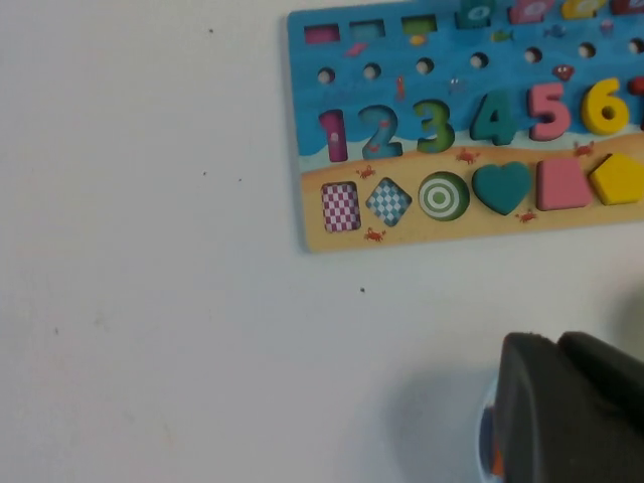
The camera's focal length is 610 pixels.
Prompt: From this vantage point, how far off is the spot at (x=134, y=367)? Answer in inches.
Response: about 15.5 inches

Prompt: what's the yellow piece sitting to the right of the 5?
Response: A number 6 piece

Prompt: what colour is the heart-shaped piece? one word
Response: Green

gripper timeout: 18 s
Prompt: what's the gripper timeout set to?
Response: The gripper timeout is set to 18 s.

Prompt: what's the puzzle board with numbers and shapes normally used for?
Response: It's used to teach young kids numbers and shapes by fitting pieces into matching slots.

